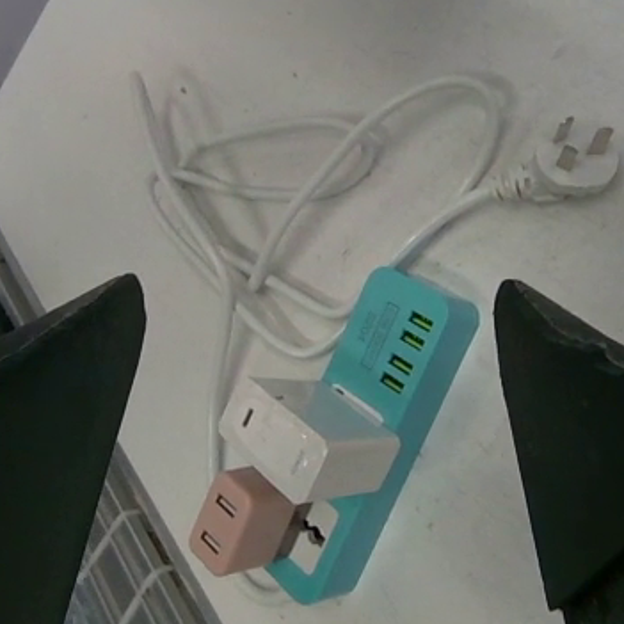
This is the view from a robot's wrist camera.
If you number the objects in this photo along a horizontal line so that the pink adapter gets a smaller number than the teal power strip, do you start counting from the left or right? left
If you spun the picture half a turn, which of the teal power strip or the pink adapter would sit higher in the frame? the pink adapter
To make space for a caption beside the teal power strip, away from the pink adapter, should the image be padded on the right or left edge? right
